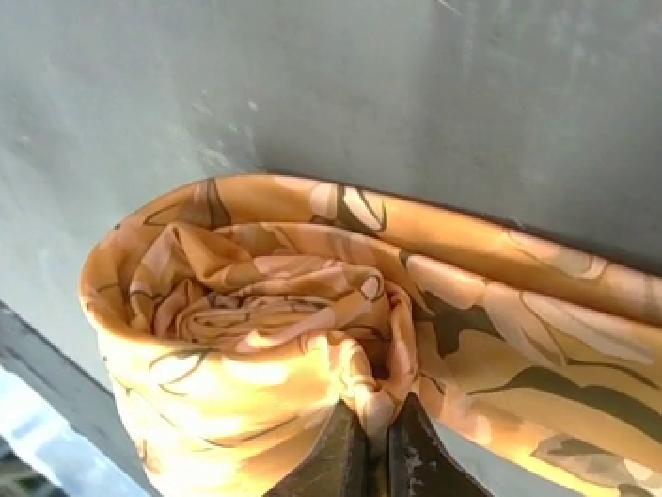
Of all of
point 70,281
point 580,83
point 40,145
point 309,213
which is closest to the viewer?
point 580,83

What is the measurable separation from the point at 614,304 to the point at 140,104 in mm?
117

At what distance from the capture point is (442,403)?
0.464 ft

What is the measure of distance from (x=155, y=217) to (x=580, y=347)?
0.280 feet

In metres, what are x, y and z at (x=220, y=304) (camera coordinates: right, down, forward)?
(-0.020, 0.010, 0.139)

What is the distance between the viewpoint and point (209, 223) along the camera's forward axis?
15.1 centimetres

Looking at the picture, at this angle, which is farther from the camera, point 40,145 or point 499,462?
point 40,145

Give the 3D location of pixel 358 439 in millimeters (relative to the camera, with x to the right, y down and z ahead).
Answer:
(4, 30, 114)

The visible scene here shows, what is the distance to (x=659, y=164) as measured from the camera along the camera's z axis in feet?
0.287

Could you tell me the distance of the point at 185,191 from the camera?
151 mm

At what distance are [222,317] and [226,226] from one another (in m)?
0.024

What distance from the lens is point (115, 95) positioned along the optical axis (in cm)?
17.9

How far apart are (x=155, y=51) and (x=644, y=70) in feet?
0.338

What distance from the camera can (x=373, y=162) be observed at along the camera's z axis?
0.127 m

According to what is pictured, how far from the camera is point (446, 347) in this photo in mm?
132

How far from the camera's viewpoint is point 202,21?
137 mm

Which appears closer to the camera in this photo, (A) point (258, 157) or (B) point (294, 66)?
(B) point (294, 66)

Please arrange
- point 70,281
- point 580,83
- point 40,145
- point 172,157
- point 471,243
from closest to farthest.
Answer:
point 580,83 → point 471,243 → point 172,157 → point 40,145 → point 70,281

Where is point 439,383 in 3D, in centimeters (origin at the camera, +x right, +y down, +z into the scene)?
(2.1, 2.6, 13.8)

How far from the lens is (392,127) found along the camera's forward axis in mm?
118

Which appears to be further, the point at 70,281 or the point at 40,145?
the point at 70,281

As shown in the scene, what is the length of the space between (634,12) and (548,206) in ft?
0.104

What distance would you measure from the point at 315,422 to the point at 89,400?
1.158ft
